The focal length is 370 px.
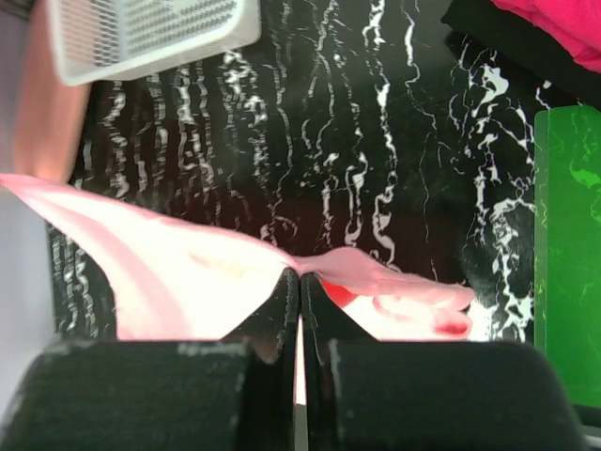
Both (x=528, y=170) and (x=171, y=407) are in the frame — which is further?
(x=528, y=170)

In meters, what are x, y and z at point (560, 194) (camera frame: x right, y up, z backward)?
(0.273, 0.037, -0.388)

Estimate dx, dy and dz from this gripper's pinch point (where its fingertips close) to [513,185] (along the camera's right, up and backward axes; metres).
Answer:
(0.235, 0.068, -0.258)

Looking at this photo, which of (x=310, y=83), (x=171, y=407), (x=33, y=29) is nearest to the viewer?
(x=171, y=407)

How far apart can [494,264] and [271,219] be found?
0.296 m

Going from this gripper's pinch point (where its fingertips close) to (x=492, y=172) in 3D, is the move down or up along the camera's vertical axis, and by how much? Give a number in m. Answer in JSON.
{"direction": "up", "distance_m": 0.084}

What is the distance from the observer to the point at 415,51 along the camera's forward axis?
44.2 centimetres

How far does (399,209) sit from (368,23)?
9.48 inches

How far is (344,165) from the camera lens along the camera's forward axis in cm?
48.7

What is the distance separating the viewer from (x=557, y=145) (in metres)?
0.386

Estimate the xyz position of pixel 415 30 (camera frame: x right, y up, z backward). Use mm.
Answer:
(135, 241, -441)

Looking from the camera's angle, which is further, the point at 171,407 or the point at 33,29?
the point at 33,29

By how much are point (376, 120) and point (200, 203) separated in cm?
30.2

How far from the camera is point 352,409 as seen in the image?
1.22 inches

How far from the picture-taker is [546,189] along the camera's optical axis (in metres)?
0.394

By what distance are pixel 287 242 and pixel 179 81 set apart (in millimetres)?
323

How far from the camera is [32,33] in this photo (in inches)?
27.67

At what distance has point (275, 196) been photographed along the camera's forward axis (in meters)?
0.533

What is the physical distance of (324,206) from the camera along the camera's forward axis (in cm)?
50.2

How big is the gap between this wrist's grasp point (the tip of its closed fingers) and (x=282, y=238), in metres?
0.384

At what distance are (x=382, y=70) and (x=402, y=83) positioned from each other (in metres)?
0.031

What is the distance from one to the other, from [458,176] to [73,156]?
676 millimetres

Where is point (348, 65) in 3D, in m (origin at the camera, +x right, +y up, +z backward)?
(0.058, 0.214, -0.478)

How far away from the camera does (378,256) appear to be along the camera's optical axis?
475 millimetres

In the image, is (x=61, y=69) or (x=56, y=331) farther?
(x=56, y=331)

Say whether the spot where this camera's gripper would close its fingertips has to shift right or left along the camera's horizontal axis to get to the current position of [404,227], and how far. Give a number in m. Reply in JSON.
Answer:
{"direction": "right", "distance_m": 0.127}

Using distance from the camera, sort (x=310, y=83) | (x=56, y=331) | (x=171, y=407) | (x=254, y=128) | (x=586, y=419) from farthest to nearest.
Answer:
(x=56, y=331) > (x=254, y=128) > (x=310, y=83) > (x=586, y=419) > (x=171, y=407)
